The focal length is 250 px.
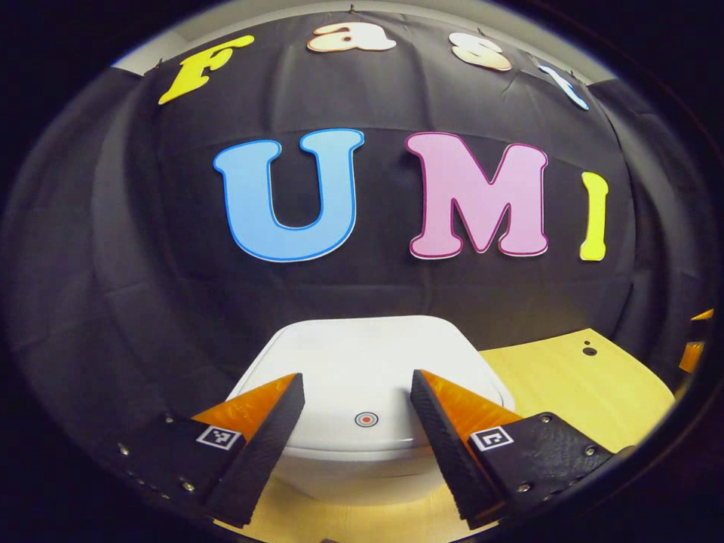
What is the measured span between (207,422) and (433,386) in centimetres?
12.5

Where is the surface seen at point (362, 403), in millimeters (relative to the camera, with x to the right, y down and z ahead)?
(1, 106, 147)

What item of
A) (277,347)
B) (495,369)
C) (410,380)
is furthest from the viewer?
(495,369)

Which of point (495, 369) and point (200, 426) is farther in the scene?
point (495, 369)

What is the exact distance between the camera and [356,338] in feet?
0.810

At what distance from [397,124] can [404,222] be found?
250 millimetres

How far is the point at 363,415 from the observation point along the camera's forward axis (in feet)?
0.442

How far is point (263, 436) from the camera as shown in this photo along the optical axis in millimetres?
72

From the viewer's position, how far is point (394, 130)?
0.425m

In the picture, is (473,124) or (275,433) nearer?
(275,433)

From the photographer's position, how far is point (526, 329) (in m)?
0.550

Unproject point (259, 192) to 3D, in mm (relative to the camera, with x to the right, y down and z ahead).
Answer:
(-218, -193, 457)

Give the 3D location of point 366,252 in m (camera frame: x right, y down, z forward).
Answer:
(0.010, -0.046, 0.509)

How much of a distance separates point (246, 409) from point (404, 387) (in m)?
0.118

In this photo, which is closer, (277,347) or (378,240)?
(277,347)

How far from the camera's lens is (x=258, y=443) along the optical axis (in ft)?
0.215

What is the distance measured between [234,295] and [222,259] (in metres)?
0.109

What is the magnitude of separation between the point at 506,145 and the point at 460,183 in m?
0.177

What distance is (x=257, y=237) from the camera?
1.607 feet

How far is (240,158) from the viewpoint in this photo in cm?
43.1

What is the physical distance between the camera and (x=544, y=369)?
0.451 meters

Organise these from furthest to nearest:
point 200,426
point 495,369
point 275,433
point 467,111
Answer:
point 495,369
point 467,111
point 275,433
point 200,426

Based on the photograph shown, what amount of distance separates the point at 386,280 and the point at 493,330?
338 mm
